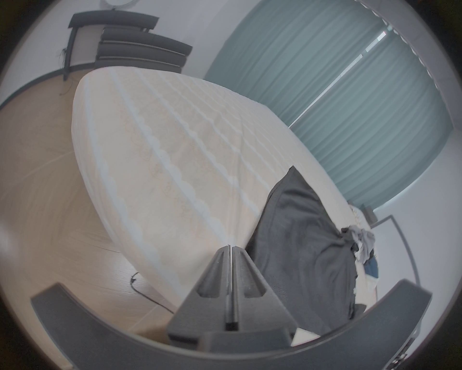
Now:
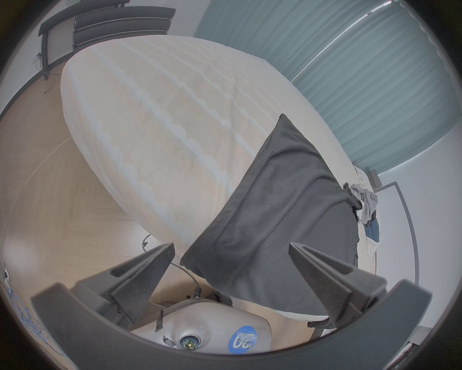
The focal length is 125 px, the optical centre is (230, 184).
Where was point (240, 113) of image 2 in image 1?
[246, 168]
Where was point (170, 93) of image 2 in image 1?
[181, 144]
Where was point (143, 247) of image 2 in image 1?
[131, 283]
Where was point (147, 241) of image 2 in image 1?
[136, 278]
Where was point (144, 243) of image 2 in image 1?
[132, 280]
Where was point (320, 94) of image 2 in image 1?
[316, 138]
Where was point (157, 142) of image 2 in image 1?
[165, 201]
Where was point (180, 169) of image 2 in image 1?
[187, 234]
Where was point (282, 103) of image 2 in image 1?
[283, 153]
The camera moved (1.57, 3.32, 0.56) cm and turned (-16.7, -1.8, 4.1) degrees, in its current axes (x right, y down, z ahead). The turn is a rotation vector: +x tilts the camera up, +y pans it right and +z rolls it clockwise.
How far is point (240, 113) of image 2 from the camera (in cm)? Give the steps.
Match in image 1: (246, 168)
Lens distortion: too large to triangulate
Depth by eye ≈ 21.9 cm
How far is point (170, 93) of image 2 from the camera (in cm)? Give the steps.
Match in image 1: (181, 144)
Lens distortion: too large to triangulate
Depth by eye ≈ 15.6 cm
